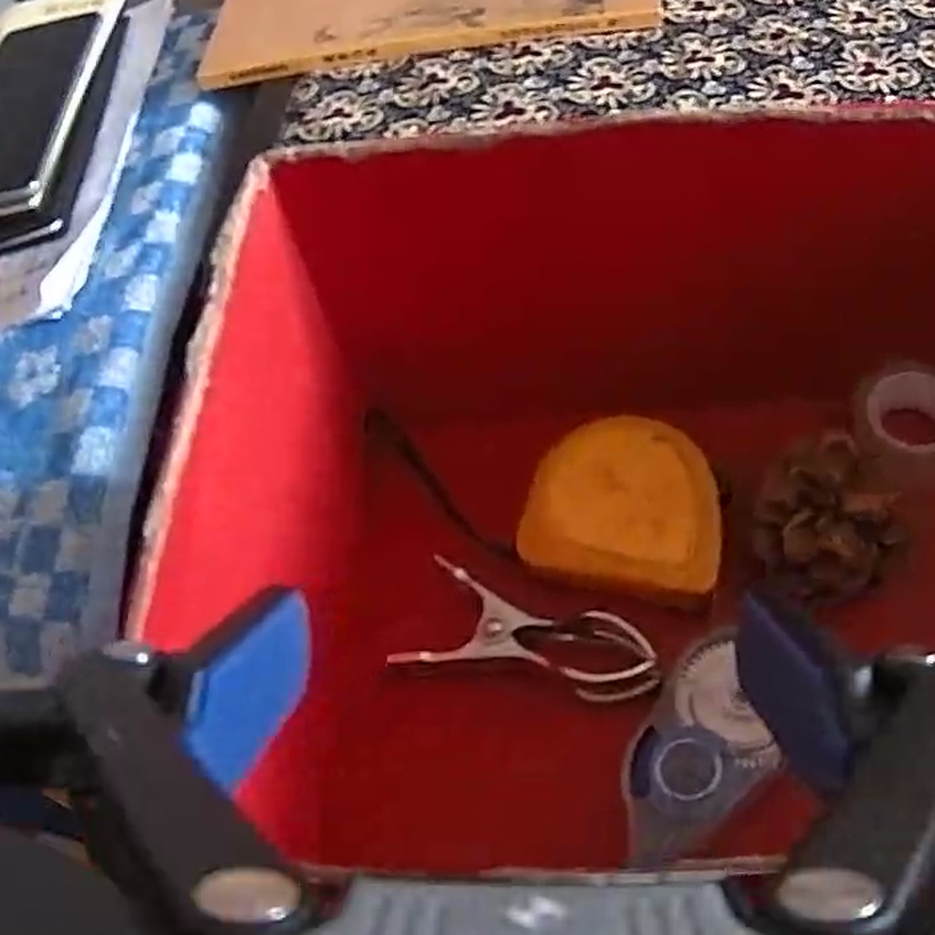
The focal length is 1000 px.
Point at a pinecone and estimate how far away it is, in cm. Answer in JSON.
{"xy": [825, 517], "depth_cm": 27.5}
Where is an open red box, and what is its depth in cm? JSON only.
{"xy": [645, 251], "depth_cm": 28.8}
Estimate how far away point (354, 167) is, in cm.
26.2
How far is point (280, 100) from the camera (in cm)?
51.3
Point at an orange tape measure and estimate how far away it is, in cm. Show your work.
Position in the image: (617, 506)
Opposite edges: (531, 487), (721, 519)
Span in pixels = √((721 - 531)² + (519 - 487)²) = 193 px
Physical span ≈ 6.0 cm
Distance = focal length · physical span / span in pixels = 1000 · 6.0 / 193 = 31.1 cm
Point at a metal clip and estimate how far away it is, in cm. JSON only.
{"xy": [537, 651], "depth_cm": 28.9}
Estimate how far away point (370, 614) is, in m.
0.307
